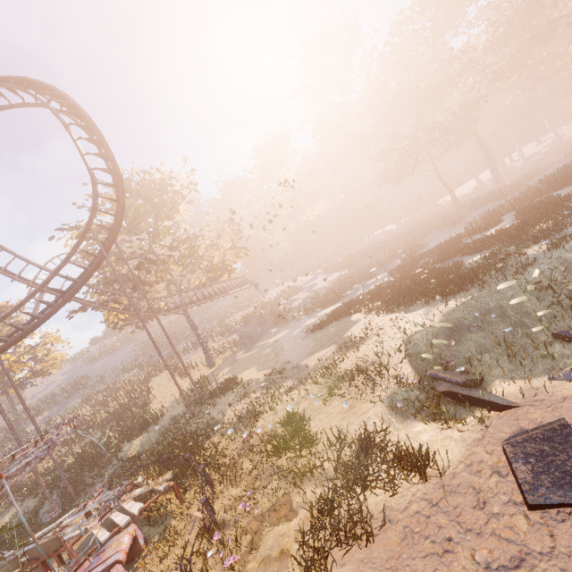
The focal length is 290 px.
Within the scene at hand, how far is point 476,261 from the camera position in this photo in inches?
559

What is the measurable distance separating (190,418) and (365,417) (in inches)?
428

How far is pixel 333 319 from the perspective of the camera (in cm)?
1970

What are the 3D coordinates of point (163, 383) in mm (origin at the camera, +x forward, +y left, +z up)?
(30484, 13099, -10431)

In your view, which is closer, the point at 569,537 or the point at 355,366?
the point at 569,537

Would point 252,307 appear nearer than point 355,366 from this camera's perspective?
No

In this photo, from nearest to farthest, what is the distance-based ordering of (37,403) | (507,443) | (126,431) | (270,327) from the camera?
(507,443) < (126,431) < (270,327) < (37,403)

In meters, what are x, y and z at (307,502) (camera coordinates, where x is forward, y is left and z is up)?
(5.90, -0.43, -4.47)

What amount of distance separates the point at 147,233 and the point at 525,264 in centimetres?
2792

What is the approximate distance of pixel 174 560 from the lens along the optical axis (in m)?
6.63

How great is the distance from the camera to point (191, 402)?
18.3 m

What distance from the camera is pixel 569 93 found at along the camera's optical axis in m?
56.8

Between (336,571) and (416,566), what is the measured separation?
1288 millimetres

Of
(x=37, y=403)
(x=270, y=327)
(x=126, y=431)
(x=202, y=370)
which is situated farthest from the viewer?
(x=37, y=403)

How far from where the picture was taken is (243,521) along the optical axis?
6652 millimetres

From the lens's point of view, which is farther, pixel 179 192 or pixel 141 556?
pixel 179 192

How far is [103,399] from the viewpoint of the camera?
3206 centimetres

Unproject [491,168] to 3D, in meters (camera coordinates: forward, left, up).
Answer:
(49.59, -35.57, 20.38)

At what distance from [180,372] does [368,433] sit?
26342 millimetres

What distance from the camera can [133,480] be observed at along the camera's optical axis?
1056 cm

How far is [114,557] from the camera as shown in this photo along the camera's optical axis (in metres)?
6.72

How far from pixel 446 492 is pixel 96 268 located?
18.5 metres

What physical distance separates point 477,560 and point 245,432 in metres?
8.04
